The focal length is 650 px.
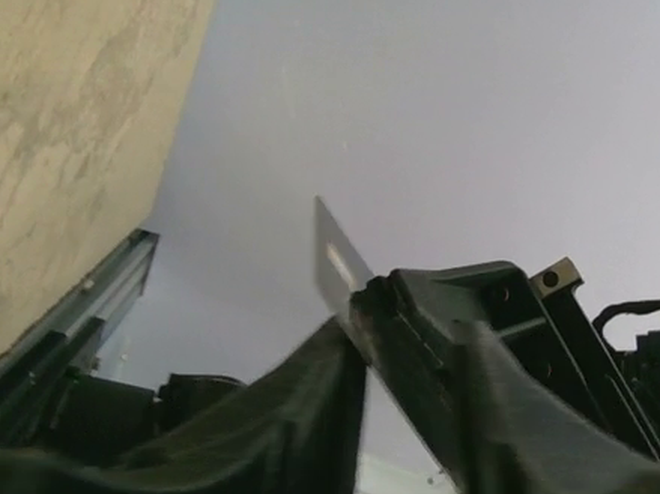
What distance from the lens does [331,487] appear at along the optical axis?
125 mm

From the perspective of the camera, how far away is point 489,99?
69.6cm

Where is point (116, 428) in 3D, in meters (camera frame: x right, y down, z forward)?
(-0.134, 0.116, 0.447)

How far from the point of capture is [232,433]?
8.4cm

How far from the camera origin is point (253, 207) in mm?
735

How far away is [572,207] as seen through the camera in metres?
0.728

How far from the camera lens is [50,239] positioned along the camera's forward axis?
387 mm

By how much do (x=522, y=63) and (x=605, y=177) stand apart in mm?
168

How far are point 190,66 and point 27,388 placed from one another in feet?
1.100

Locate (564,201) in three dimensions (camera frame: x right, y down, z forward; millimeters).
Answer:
(276, -53, 726)

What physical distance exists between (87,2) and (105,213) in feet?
0.683

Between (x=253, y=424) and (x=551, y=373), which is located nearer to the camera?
(x=253, y=424)

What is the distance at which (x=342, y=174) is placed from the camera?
722 mm

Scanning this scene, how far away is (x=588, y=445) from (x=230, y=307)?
70.9 centimetres

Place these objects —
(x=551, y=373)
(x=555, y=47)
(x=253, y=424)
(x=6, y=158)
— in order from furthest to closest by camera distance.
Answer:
(x=555, y=47) > (x=6, y=158) > (x=551, y=373) > (x=253, y=424)

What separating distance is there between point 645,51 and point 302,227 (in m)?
0.438

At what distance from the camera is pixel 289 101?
70.2cm

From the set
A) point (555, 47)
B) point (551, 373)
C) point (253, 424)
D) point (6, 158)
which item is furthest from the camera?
point (555, 47)

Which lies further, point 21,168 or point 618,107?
point 618,107

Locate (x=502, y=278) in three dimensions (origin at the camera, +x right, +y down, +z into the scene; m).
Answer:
(0.061, 0.011, 0.223)

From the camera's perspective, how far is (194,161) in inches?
28.41

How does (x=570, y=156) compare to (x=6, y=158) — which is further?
(x=570, y=156)

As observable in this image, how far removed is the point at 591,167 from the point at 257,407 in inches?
27.79
